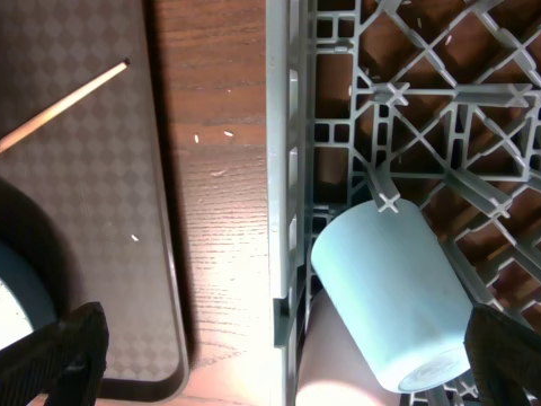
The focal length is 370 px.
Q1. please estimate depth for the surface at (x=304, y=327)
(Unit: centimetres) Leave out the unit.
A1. 25.6

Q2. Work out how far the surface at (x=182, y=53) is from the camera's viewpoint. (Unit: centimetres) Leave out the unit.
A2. 26.8

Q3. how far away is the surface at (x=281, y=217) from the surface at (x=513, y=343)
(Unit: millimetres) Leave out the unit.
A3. 120

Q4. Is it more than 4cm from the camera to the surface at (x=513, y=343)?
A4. yes

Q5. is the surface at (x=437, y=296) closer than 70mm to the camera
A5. no

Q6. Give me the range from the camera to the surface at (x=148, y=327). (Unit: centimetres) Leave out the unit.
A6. 34.0

